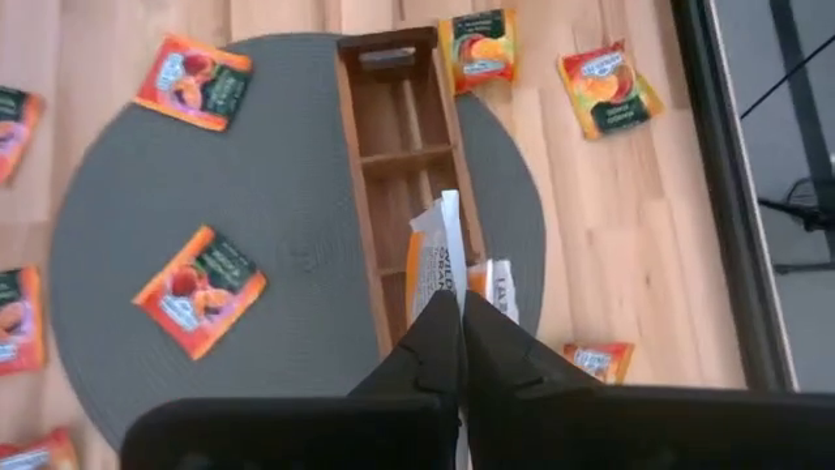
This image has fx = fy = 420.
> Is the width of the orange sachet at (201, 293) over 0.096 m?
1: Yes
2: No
2
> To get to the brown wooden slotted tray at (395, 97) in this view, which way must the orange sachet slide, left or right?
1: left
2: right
2
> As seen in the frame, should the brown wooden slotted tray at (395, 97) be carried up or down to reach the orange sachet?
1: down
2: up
1
